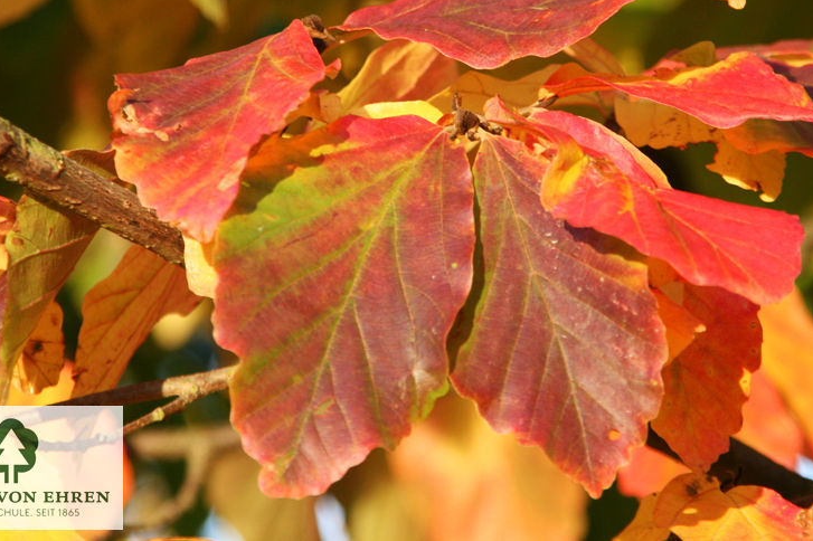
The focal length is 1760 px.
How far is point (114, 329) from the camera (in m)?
0.45
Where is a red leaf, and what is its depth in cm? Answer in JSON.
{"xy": [532, 3], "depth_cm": 42.6}
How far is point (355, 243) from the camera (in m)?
0.40
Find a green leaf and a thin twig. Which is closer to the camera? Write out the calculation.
Green leaf: pixel (342, 291), depth ~ 39.2 cm
Thin twig: pixel (159, 389), depth ~ 43.4 cm
Depths: 39.2 < 43.4
Closer: green leaf
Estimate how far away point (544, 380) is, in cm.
39.4
